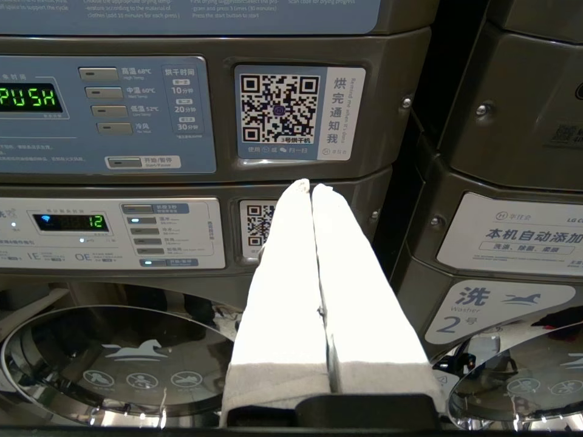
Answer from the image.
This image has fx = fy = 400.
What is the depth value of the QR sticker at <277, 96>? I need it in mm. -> 316 mm
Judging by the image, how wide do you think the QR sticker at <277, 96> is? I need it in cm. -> 6.1 cm
